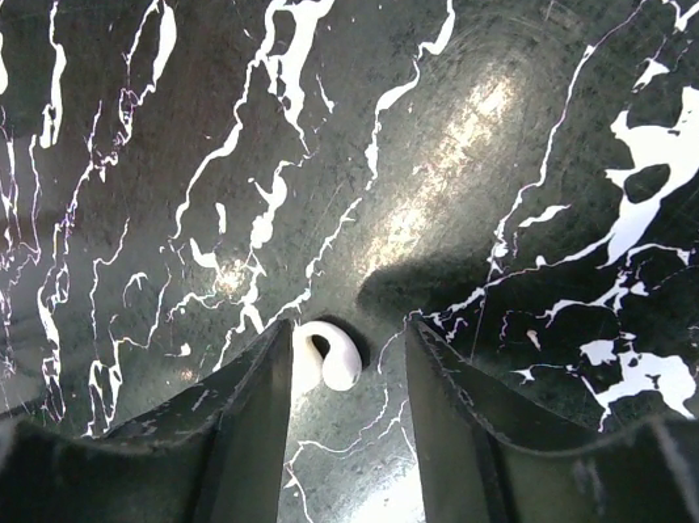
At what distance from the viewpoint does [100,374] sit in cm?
27.1

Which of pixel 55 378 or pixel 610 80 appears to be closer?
pixel 610 80

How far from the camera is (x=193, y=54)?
0.17m

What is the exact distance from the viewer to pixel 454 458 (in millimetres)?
76

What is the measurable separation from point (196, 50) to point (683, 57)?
14.2 centimetres

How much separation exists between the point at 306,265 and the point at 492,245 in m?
0.06

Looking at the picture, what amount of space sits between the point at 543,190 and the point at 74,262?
22.8 cm

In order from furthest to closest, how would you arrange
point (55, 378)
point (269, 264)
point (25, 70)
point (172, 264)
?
1. point (55, 378)
2. point (25, 70)
3. point (172, 264)
4. point (269, 264)

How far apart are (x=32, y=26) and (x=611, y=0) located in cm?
23.3

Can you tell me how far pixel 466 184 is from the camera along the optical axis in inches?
5.21

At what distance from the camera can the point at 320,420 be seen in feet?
0.61

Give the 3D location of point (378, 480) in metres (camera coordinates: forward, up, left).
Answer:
(0.177, -0.076, -0.010)

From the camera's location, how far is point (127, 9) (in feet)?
0.61

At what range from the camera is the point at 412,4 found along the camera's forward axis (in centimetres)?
12.8

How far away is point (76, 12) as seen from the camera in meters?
0.20

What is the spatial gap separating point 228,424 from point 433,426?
0.131 ft

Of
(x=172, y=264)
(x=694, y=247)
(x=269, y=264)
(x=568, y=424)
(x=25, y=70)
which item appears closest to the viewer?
(x=568, y=424)

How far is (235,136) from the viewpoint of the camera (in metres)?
0.17

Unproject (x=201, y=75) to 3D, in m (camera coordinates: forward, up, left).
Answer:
(0.174, 0.063, 0.050)

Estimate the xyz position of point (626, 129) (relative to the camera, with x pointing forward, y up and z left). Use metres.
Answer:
(0.109, 0.028, -0.059)

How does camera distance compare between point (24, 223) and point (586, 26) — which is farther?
point (24, 223)

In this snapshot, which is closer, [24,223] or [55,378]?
[24,223]

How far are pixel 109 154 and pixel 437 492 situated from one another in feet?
0.62
